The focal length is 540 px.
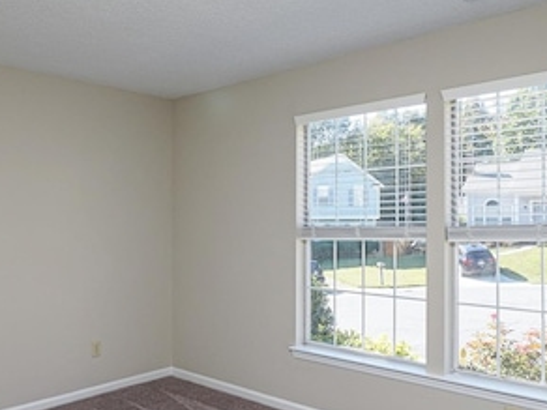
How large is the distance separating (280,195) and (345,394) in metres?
1.43

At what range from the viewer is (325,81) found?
3.70 meters

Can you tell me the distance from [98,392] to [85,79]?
7.91ft

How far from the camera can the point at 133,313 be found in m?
4.39

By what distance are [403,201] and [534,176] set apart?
755mm

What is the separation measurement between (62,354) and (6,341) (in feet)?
1.46

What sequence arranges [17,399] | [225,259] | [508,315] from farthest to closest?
[225,259] > [17,399] > [508,315]

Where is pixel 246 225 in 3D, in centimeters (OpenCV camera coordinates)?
(-22, 16, 413)

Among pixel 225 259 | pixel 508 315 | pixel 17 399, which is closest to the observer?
pixel 508 315

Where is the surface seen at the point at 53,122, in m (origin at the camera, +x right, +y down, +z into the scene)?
(-1.64, -0.61, 3.91)

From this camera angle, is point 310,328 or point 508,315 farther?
point 310,328

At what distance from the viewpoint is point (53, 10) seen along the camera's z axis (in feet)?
8.93

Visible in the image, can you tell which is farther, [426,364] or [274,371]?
[274,371]

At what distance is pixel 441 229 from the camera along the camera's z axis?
3158 millimetres

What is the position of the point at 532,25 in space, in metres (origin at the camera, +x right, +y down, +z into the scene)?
(1.31, -0.91, 2.85)

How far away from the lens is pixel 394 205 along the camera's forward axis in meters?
3.42

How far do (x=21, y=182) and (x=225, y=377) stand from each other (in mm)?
2133

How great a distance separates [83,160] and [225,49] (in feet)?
4.91

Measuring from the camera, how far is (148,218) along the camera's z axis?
4.54 m

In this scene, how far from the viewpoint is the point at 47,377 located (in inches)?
150

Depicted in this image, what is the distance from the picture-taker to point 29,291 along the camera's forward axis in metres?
3.73

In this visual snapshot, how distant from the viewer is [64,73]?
3877 mm

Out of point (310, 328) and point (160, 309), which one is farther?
point (160, 309)
